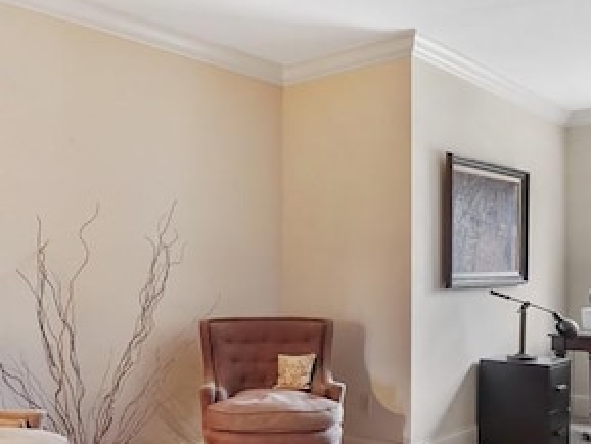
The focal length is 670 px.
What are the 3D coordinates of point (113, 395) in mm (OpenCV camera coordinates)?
(-950, 918, 3509)

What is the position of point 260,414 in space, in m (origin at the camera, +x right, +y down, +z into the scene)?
(-0.16, 0.91, 3.13)

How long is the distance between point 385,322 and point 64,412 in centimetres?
180

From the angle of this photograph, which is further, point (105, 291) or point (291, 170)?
point (291, 170)

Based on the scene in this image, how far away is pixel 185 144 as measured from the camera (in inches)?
155

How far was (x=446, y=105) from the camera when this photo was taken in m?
4.15

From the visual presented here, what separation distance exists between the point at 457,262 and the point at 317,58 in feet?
5.03

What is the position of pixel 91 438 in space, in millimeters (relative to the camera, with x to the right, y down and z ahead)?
(-1048, 1120, 3425)

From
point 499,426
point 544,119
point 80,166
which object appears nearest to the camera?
point 80,166

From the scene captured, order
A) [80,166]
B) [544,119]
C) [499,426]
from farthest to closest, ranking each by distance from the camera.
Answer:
[544,119], [499,426], [80,166]

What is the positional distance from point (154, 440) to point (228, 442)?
71cm

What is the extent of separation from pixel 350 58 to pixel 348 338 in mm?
1688

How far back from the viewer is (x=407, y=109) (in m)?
3.87

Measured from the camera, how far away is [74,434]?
3.34m

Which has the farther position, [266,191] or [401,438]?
[266,191]

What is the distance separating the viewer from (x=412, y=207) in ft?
12.5

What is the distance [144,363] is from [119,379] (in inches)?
6.6

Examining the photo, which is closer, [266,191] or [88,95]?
[88,95]

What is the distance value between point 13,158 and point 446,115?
96.3 inches

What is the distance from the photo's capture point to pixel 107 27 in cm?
362

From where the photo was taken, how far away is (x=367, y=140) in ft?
13.3

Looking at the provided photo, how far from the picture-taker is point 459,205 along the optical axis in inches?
163

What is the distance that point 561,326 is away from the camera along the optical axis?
4.41m
